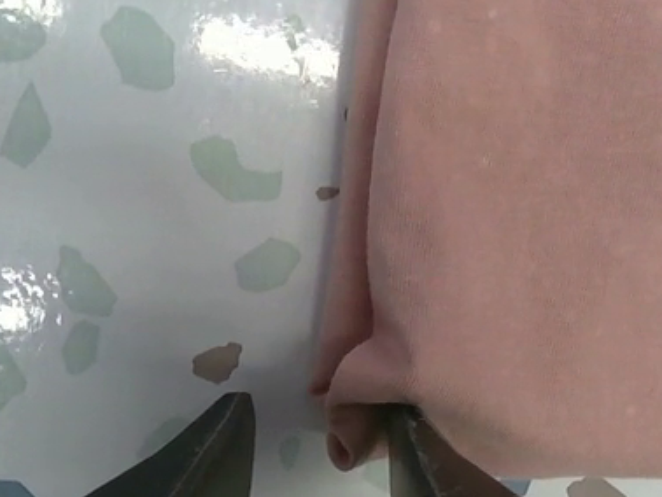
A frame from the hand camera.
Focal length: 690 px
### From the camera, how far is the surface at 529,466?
The depth is 152 millimeters.

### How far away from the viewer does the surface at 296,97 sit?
Approximately 140 millimeters.

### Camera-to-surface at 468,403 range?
Depth: 141 millimeters.

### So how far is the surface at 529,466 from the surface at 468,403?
Best guess: 26 millimeters.

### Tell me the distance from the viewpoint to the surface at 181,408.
I'd say 147 millimeters.

